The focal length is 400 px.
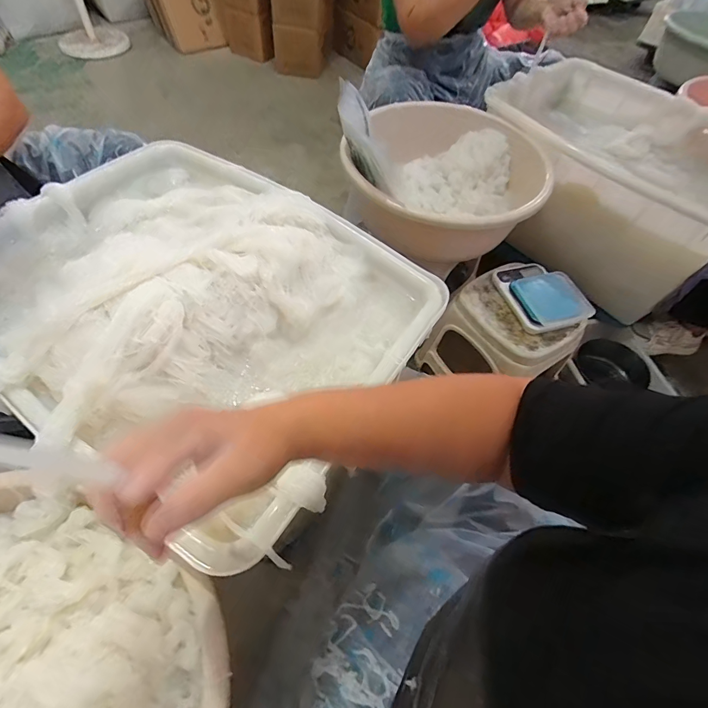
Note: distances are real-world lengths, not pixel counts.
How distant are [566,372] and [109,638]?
1.04 metres

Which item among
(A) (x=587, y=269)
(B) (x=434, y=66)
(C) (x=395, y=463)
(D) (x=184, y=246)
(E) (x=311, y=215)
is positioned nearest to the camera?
(C) (x=395, y=463)

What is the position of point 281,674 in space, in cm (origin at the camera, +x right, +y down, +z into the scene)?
(-9.7, 43.3, 53.9)

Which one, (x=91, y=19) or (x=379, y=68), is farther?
(x=91, y=19)

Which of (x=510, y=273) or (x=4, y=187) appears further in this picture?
(x=510, y=273)

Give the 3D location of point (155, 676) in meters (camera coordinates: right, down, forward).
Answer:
(-0.182, 0.295, 0.364)

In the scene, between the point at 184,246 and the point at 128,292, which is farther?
the point at 184,246

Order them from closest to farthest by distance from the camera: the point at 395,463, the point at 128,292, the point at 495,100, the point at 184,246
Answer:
the point at 395,463 < the point at 128,292 < the point at 184,246 < the point at 495,100

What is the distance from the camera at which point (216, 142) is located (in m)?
1.49

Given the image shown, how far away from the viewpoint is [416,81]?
1.08 meters

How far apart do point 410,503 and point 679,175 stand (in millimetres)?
1244

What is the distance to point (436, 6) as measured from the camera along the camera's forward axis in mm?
998

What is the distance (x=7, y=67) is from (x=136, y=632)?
2.39 m

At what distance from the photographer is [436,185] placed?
969mm

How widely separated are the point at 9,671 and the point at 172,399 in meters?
0.28

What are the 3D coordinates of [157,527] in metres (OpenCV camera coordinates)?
(-0.107, 0.095, 0.218)

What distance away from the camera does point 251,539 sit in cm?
40.0

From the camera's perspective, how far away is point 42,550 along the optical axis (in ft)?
1.38

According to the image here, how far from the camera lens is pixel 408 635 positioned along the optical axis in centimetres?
38.5

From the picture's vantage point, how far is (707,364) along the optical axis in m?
1.23

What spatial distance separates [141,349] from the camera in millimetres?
487

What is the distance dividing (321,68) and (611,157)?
4.361 ft

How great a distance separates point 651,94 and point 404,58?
707 mm
